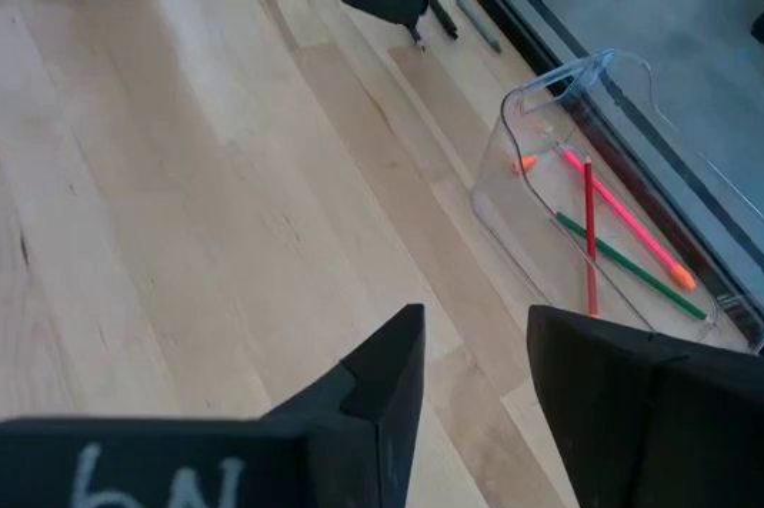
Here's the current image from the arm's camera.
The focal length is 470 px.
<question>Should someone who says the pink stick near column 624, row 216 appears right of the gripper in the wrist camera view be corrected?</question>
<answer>No</answer>
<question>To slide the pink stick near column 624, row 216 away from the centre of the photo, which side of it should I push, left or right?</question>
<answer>Left</answer>
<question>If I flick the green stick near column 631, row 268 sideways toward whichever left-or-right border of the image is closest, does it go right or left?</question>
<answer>Right</answer>
